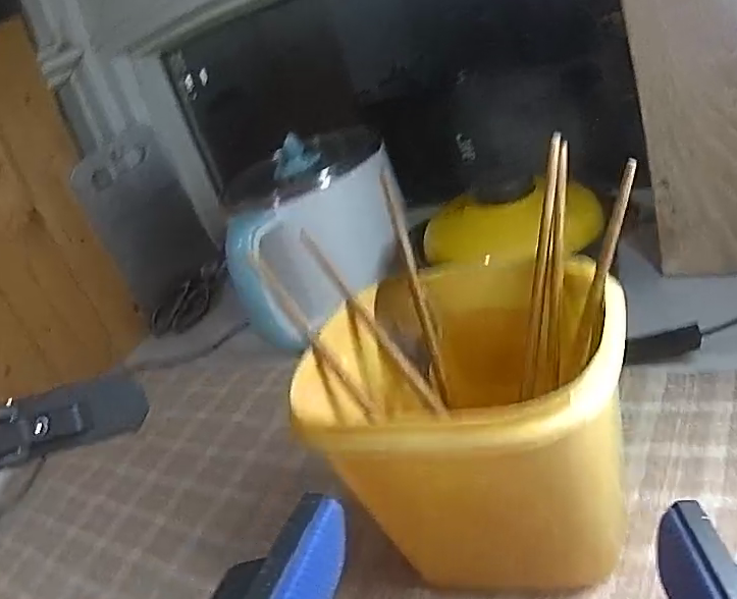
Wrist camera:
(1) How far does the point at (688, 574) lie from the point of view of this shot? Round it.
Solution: around 8 cm
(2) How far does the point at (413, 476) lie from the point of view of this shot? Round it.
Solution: around 25 cm
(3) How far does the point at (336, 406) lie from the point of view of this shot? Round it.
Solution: around 30 cm
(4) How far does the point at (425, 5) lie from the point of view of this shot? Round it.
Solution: around 59 cm
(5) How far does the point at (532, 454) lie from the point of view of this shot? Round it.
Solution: around 22 cm
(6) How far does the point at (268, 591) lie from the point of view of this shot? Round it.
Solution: around 9 cm
